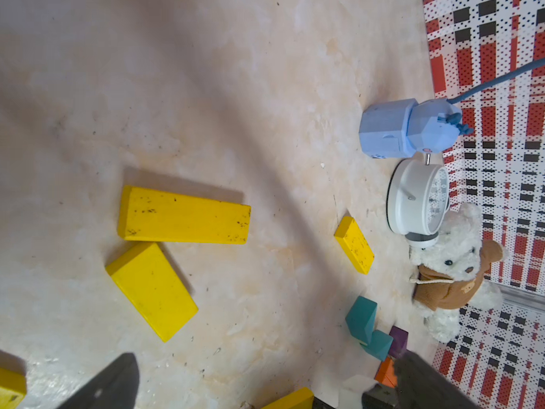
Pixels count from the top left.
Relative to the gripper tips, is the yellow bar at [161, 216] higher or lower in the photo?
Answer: In the photo, the yellow bar at [161, 216] appears higher than the gripper tips.
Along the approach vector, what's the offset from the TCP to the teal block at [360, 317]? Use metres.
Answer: Around 0.210 metres forward.
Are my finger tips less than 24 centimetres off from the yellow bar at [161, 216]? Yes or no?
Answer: yes
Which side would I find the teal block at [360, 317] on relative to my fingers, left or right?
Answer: right
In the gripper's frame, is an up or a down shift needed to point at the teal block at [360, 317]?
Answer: Move down.
